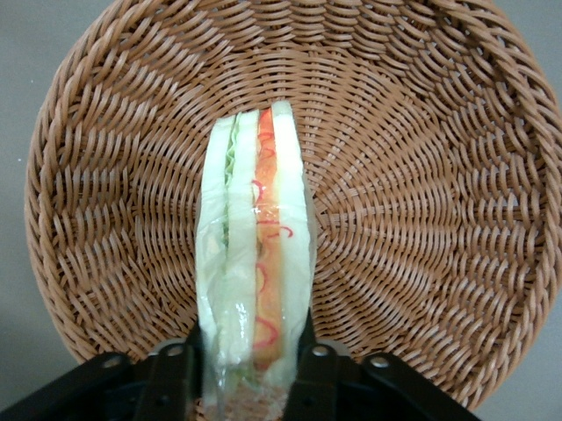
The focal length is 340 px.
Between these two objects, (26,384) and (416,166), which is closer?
(416,166)

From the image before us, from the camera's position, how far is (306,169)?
0.220 metres

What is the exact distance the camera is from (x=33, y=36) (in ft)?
0.719

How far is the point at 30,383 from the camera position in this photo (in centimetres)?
25.5

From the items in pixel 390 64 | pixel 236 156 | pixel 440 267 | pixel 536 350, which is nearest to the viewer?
pixel 236 156

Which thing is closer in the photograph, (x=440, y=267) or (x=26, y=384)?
(x=440, y=267)

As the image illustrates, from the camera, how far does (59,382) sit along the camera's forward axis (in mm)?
99

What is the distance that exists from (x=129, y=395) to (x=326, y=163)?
0.163 metres

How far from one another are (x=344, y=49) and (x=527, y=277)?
169mm

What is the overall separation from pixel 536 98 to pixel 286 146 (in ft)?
0.416

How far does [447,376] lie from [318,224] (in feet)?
0.396

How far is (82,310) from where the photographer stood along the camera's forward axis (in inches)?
7.79

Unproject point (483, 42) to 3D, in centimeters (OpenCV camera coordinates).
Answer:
(9.8, -8.4, 16.5)

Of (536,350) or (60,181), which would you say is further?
(536,350)

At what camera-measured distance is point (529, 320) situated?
0.184m

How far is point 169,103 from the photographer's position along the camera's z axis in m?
0.212

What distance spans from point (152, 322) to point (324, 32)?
0.213 metres

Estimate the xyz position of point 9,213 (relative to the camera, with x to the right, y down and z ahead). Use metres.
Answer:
(-0.191, -0.001, 0.236)

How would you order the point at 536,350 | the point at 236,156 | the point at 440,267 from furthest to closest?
the point at 536,350
the point at 440,267
the point at 236,156

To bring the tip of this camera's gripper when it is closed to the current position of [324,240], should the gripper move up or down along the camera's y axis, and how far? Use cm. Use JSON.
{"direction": "up", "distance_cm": 3.5}

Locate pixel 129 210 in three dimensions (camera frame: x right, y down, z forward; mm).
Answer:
(-101, -3, 223)

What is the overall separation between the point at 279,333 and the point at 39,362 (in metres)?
0.226

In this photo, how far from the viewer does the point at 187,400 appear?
8.9cm

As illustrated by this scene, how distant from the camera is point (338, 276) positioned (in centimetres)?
22.8

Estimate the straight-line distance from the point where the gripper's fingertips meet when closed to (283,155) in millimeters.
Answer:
82

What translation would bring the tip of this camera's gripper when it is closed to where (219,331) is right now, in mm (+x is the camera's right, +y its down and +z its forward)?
(-12, -7, -32)

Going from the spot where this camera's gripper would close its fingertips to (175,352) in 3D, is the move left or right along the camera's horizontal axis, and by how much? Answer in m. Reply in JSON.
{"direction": "left", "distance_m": 0.025}
